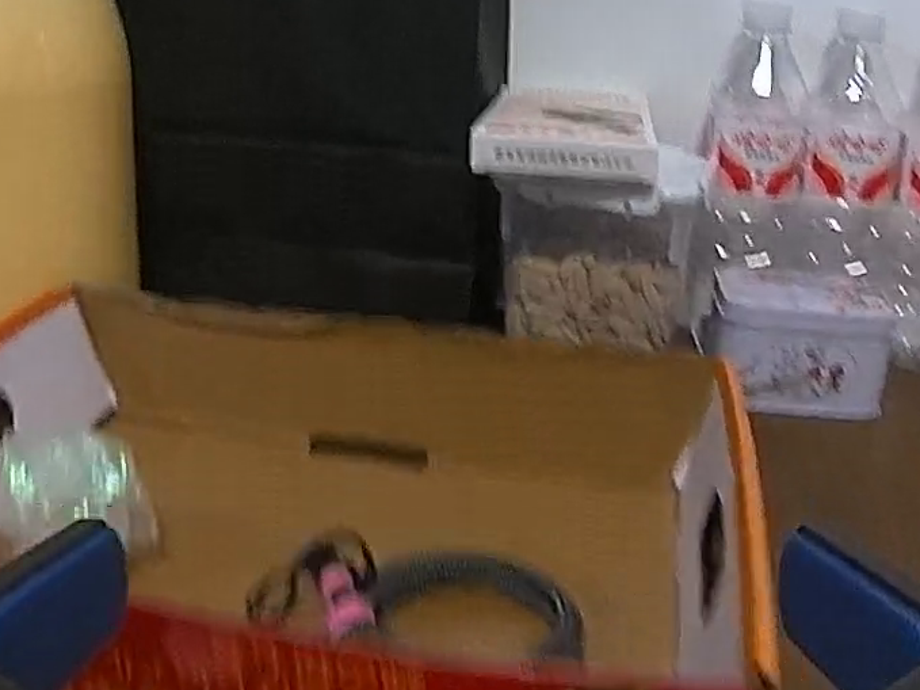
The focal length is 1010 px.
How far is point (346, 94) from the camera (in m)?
0.572
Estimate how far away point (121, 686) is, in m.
0.267
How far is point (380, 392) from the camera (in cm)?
47.2
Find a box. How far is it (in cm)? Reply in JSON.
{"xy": [804, 345], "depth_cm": 53.8}
